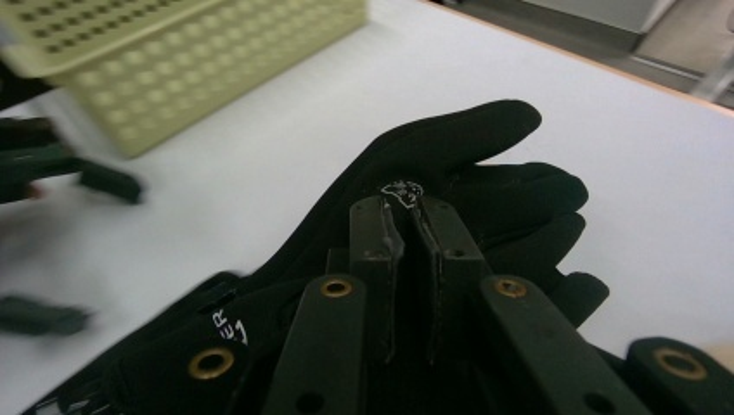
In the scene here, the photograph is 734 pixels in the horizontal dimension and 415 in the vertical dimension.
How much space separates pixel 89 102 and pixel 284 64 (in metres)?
0.15

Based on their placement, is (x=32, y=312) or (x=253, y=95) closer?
(x=32, y=312)

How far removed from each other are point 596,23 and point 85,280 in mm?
1866

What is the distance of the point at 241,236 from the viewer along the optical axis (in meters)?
0.24

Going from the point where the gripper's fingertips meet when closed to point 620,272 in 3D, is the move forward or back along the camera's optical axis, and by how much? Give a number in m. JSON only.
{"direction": "forward", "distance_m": 0.093}

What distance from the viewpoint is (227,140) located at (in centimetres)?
29.3

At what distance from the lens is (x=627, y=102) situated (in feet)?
0.94

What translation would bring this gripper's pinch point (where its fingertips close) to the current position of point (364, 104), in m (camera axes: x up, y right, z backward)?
(0.093, -0.010, -0.194)

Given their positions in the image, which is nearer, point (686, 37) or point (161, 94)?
point (161, 94)

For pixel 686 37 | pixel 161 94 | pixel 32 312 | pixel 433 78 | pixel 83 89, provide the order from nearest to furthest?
pixel 32 312
pixel 83 89
pixel 161 94
pixel 433 78
pixel 686 37

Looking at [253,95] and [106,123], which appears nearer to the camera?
[106,123]

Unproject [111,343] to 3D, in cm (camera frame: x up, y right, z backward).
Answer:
(-7.4, -13.9, -20.4)

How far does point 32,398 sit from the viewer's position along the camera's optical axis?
19.0 centimetres

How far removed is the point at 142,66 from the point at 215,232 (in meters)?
0.13

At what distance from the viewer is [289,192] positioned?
0.26 metres

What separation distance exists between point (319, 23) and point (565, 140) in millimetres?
230

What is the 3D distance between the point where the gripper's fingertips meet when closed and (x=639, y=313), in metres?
0.16

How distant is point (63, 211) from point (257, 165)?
13.8 centimetres

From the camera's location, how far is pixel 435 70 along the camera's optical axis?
328 millimetres

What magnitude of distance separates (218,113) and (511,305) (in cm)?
30.4

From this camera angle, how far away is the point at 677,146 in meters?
0.26

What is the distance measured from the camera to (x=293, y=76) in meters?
0.34

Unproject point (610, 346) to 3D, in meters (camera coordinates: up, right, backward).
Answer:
(-0.068, 0.120, -0.183)

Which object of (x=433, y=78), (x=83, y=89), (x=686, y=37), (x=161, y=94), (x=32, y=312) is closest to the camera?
(x=32, y=312)

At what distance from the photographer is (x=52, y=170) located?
22.9cm

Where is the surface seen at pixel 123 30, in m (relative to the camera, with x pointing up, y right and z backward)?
(0.118, -0.159, -0.246)

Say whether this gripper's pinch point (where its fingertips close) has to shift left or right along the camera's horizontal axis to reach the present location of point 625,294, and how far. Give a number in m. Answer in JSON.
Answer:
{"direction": "right", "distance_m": 0.129}
